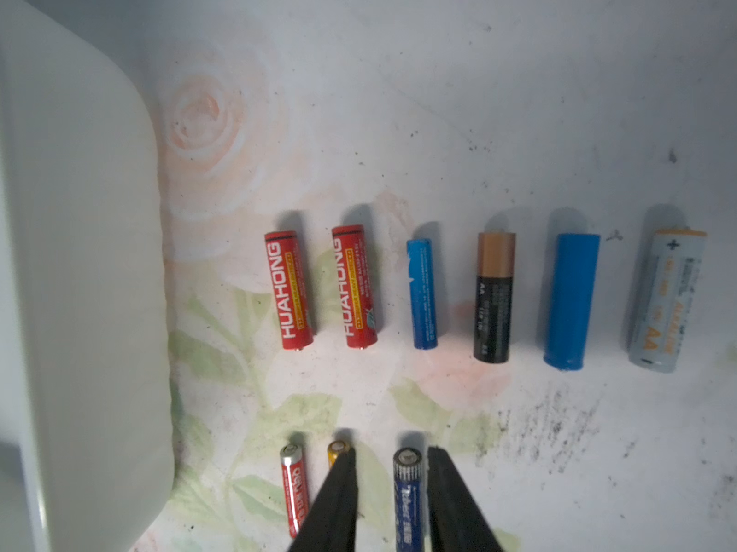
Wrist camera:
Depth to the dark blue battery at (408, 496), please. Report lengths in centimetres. 13.6 centimetres.
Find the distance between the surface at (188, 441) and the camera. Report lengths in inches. 6.6 inches.
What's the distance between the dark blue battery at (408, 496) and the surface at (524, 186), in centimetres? 13.4 centimetres.
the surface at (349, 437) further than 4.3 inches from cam Yes.
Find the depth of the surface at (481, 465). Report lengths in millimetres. 139 millimetres.
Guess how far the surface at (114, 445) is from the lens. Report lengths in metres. 0.125 metres.
